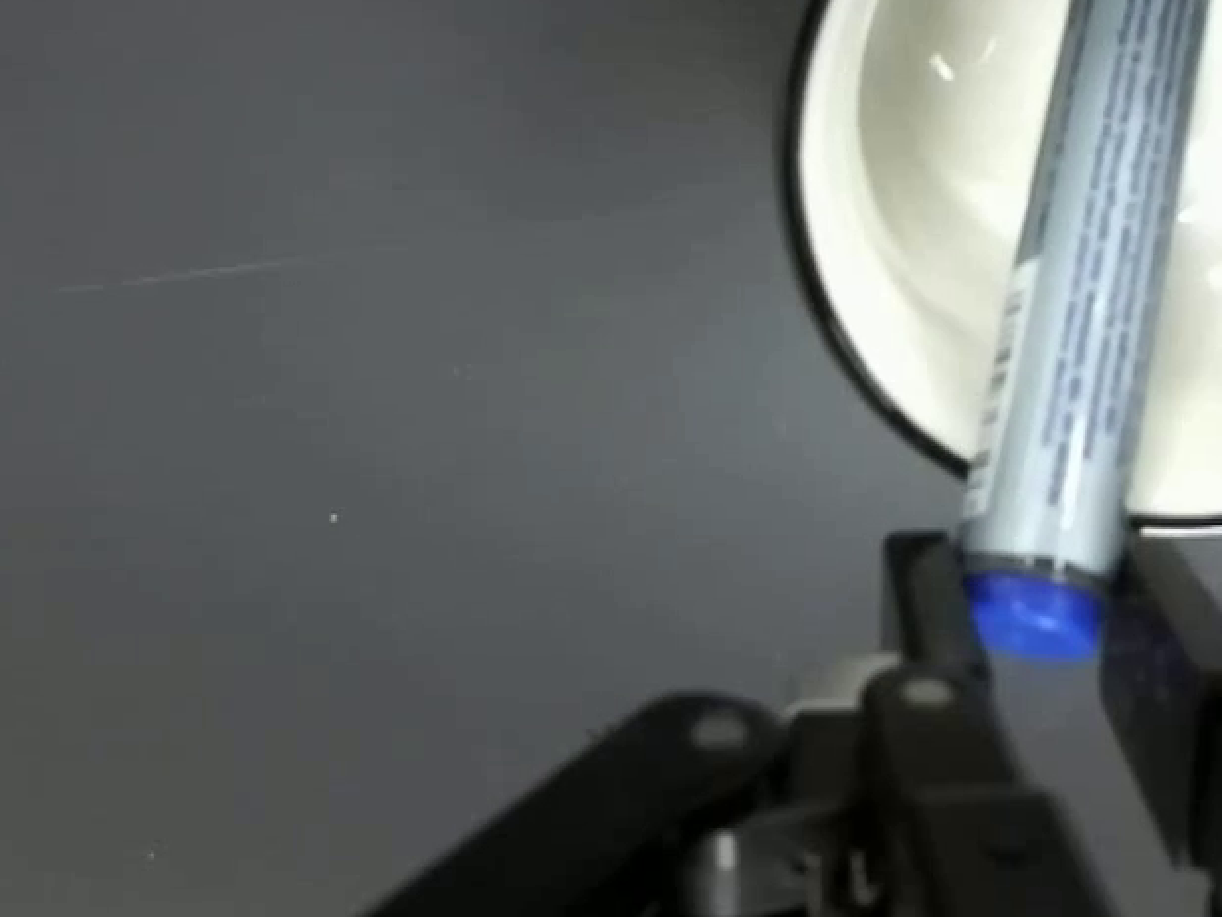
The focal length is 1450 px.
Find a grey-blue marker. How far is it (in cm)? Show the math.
Position in the image: (1098, 224)
Opposite edges: (1030, 185), (1174, 209)
Size in the image = √((1174 − 1030)² + (209 − 185)²) = 146 px
Real size ≈ 1.6 cm
Depth = focal length × real size ÷ size in the image = 1450 × 1.6 ÷ 146 = 15.9 cm
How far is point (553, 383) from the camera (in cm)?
27.1
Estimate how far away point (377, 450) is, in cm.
28.1
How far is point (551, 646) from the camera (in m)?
0.302
